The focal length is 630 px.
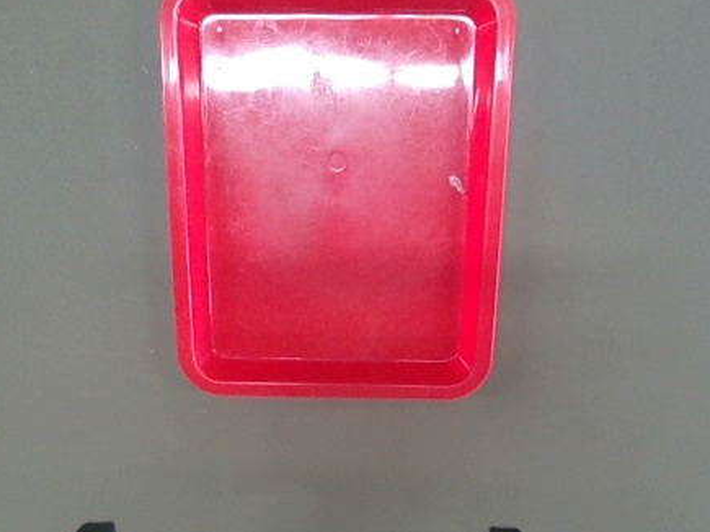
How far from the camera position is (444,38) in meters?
0.51

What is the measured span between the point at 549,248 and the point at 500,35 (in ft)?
0.58

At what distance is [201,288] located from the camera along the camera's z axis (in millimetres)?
538

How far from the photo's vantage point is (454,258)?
53.9 cm

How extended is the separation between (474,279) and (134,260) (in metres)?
0.29

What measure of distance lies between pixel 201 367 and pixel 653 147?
0.42 m

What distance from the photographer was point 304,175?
529 mm

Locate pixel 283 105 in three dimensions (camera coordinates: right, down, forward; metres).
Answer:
(-0.058, -0.129, 0.520)

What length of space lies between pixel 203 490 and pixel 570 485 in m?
0.34

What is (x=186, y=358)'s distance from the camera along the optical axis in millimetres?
532

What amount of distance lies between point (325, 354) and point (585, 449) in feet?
0.83

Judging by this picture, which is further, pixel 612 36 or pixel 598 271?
pixel 598 271

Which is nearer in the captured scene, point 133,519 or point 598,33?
point 598,33

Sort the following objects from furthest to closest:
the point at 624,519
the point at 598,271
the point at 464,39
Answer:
the point at 624,519 → the point at 598,271 → the point at 464,39

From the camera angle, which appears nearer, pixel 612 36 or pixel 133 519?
pixel 612 36

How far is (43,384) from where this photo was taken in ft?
1.86

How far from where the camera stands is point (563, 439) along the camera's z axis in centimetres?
56.8

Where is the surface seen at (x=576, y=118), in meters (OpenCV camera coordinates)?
(0.179, -0.118, 0.519)

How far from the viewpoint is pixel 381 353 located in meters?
0.56

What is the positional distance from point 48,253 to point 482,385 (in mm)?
398

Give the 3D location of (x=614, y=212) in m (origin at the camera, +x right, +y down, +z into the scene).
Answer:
(0.216, -0.044, 0.532)

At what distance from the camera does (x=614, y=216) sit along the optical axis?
532 millimetres

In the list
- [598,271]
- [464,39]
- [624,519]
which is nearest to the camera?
[464,39]
